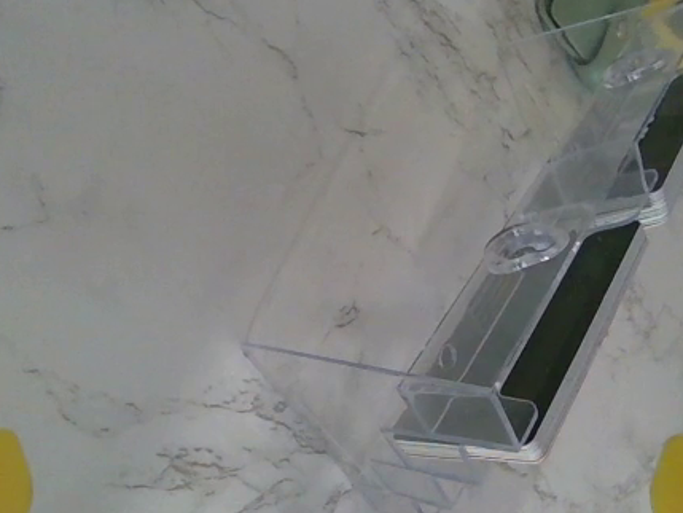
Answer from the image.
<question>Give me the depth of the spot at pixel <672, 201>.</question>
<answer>approx. 20.3 centimetres</answer>
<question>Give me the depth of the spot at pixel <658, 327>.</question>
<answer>approx. 45.6 centimetres</answer>
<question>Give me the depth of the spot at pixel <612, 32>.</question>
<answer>approx. 36.6 centimetres</answer>
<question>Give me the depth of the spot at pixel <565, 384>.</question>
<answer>approx. 16.0 centimetres</answer>
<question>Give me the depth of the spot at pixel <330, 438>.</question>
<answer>approx. 23.6 centimetres</answer>
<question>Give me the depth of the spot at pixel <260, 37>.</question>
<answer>approx. 21.2 centimetres</answer>
